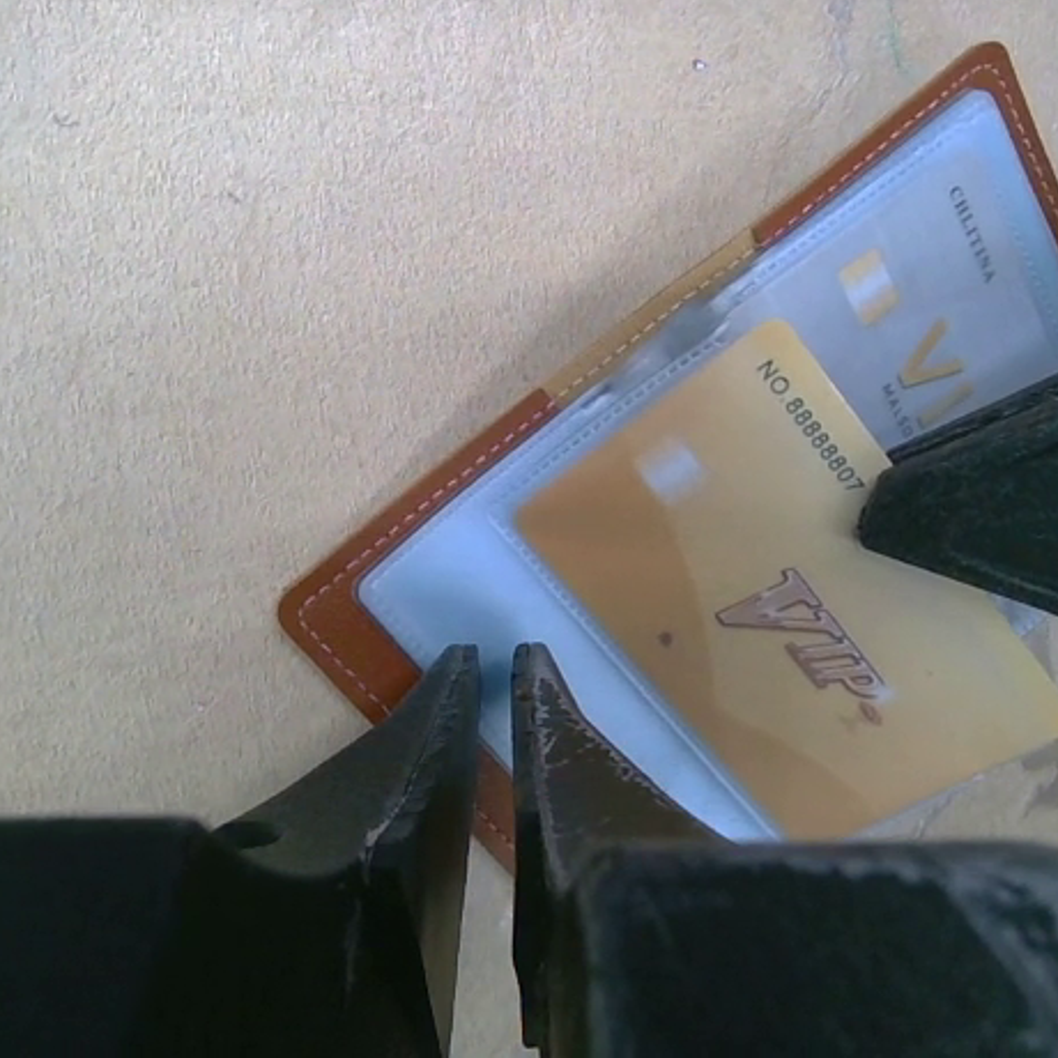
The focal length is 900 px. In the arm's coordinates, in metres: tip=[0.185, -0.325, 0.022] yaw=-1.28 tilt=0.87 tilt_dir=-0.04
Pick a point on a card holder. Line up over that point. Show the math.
Card holder: at (932, 254)
Spot straight below the gripper: (474, 653)
Gap right in the image ≈ 0.072 m
Gap up in the image ≈ 0.069 m
Image right, in the arm's axes = (cos(yaw), sin(yaw)) = (cos(-1.28), sin(-1.28)) = (0.287, -0.958)
Image up, in the arm's axes = (-sin(yaw), cos(yaw)) = (0.958, 0.287)
Move = gap right × image right + gap up × image up = 0.072 × (0.287, -0.958) + 0.069 × (0.958, 0.287) = (0.087, -0.049) m
Target = tip + move = (0.185, -0.325) + (0.087, -0.049) = (0.272, -0.374) m
Distance to move = √(0.087² + (-0.049)²) = 0.100 m
Lined up to begin with (within 0.02 m)? 0.100 ≥ 0.02, so no
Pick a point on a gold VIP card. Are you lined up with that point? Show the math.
Gold VIP card: at (849, 679)
Spot straight below the gripper: (474, 653)
Gap right in the image ≈ 0.055 m
Gap up in the image ≈ -0.003 m
Image right, in the arm's axes = (cos(yaw), sin(yaw)) = (cos(-1.28), sin(-1.28)) = (0.287, -0.958)
Image up, in the arm's axes = (-sin(yaw), cos(yaw)) = (0.958, 0.287)
Move = gap right × image right + gap up × image up = 0.055 × (0.287, -0.958) + (-0.003) × (0.958, 0.287) = (0.013, -0.054) m
Target = tip + move = (0.185, -0.325) + (0.013, -0.054) = (0.198, -0.379) m
Distance to move = √(0.013² + (-0.054)²) = 0.056 m
Lined up (within 0.02 m)? 0.056 ≥ 0.02, so no
